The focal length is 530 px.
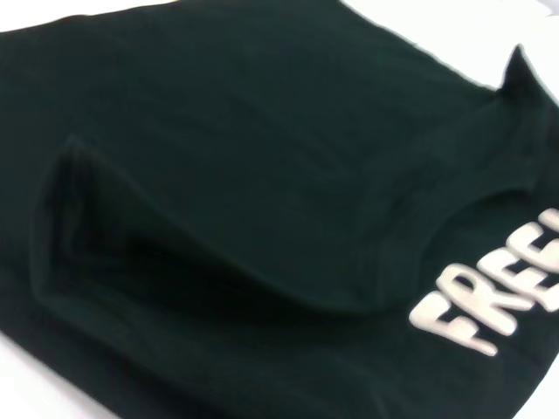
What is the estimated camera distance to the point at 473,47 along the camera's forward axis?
0.647m

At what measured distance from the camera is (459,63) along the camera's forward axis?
598mm

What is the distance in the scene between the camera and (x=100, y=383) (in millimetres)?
233

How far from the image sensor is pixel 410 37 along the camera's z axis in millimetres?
619

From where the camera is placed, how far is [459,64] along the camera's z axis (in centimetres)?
59.6

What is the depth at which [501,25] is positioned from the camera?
0.737 metres

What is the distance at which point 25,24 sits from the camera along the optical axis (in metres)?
0.436

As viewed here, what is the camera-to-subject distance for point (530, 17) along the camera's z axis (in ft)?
2.618
